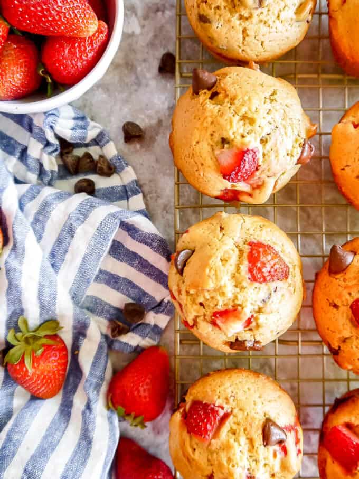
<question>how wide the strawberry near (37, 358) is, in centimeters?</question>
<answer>Approx. 3.4 centimeters</answer>
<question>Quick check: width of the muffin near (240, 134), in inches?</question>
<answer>Approx. 2.7 inches</answer>
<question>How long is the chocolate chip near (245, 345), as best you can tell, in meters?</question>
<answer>Approx. 0.016 meters</answer>
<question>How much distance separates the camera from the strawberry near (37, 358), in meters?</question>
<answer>Approx. 0.413 meters</answer>
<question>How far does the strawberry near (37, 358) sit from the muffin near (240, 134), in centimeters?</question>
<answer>Approx. 16.0 centimeters</answer>
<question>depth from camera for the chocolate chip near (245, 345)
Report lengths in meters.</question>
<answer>Approx. 0.371 meters</answer>
